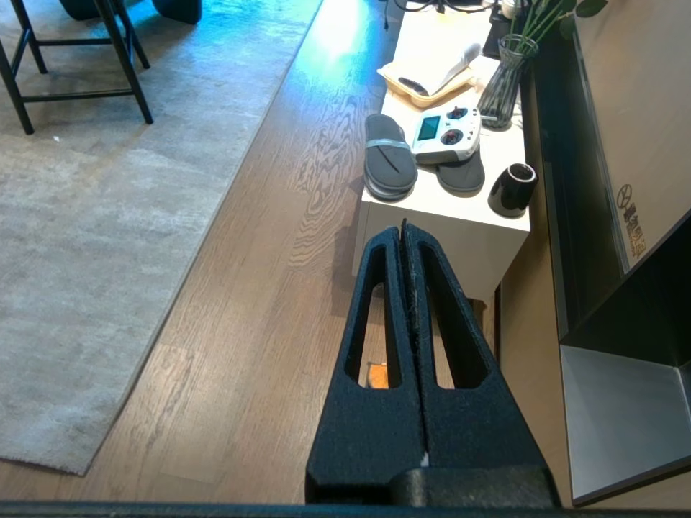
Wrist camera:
Along the camera's viewing axis, point (261,344) is 1.243 m out.
For point (35,74) versus point (510,231), the deeper object is point (35,74).
The distance between the lens and point (558,78) is 1.178 m.
Seen from the camera, point (389,195) lies at a depth of 1.028 m.
The camera sees point (408,98) at a depth of 1.269 m.
Point (510,231) and point (558,78) are 0.472 m apart.
